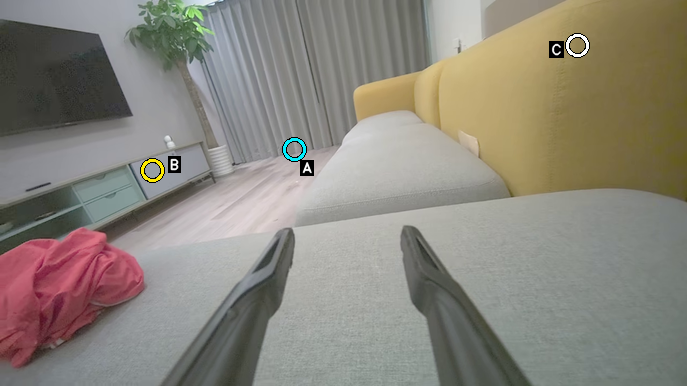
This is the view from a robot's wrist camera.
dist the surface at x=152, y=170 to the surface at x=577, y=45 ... 279.0 centimeters.
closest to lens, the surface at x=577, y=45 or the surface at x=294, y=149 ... The surface at x=577, y=45.
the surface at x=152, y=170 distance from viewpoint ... 228.5 centimeters.
